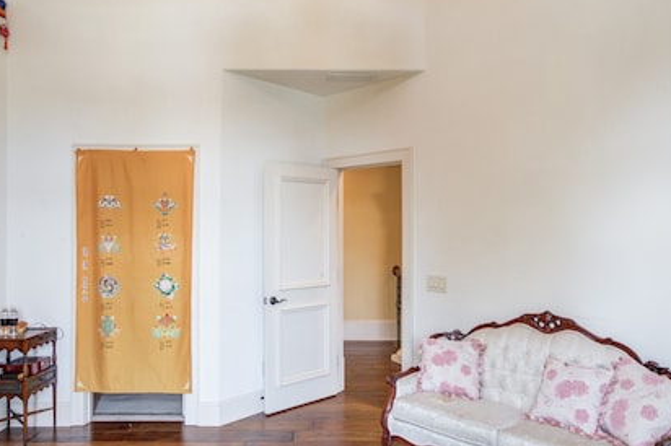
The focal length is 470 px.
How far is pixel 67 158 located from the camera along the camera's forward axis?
12.2ft

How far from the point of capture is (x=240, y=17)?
370cm

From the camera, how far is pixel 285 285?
4.09 m

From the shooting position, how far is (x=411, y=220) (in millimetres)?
3870

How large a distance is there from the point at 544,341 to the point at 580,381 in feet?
1.24

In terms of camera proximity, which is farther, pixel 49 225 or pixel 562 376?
pixel 49 225

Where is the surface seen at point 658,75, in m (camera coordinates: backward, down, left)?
(-2.63, -0.84, -1.84)

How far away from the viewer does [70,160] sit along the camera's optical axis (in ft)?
12.2

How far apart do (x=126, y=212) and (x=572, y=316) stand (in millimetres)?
3304

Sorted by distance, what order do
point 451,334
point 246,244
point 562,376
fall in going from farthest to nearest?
point 246,244, point 451,334, point 562,376

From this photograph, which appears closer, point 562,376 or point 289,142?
point 562,376

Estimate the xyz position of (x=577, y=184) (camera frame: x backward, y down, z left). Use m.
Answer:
(-2.97, -0.25, -1.55)

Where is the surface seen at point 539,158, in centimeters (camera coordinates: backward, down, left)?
(-314, -43, -138)

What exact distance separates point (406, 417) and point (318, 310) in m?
1.56

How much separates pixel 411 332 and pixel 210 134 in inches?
89.9

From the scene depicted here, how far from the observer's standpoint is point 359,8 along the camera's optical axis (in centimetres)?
370

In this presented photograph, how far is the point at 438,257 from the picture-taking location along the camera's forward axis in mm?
3708

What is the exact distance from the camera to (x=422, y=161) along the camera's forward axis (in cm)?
380

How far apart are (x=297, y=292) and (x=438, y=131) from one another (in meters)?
1.83

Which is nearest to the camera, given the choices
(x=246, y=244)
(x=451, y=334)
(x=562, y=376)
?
(x=562, y=376)

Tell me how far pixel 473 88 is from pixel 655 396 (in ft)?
7.45

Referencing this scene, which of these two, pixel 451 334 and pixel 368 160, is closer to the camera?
pixel 451 334

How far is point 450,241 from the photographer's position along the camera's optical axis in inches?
143
